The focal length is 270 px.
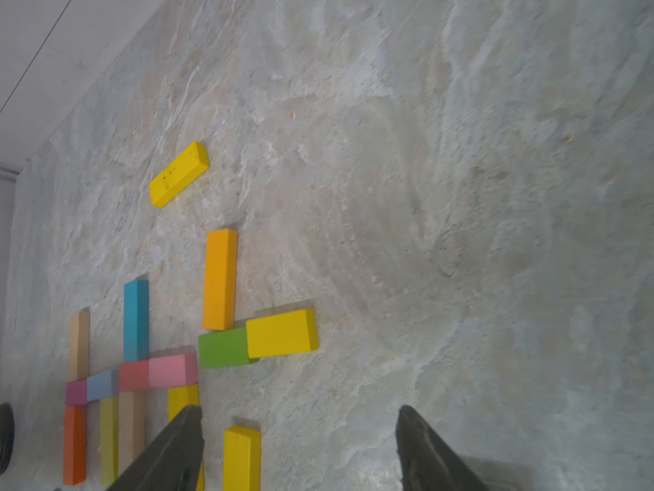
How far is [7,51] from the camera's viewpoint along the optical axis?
0.397m

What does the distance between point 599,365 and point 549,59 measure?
0.165m

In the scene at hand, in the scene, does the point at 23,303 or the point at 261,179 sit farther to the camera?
the point at 23,303

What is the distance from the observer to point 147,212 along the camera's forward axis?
1.138ft

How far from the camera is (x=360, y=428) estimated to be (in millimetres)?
194

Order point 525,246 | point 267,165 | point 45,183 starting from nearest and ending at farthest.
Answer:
1. point 525,246
2. point 267,165
3. point 45,183

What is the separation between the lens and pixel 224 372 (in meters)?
0.251

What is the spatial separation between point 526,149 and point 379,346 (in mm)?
147

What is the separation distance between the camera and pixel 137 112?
39.9 cm

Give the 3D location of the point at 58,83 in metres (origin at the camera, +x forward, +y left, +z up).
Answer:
(0.462, 0.492, 0.278)

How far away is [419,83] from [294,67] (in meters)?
0.125

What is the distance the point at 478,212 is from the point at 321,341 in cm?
13.8

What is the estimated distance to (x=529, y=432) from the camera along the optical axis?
0.161 meters

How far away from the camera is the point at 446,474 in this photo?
0.066 meters

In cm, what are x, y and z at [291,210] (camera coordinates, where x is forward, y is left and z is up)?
(25.0, 3.4, 2.9)

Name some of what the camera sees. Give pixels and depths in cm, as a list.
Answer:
- crosswise green block (225,348): 23.6 cm
- orange block (220,280): 25.4 cm

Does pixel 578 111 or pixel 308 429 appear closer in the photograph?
pixel 578 111

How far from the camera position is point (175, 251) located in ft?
1.018
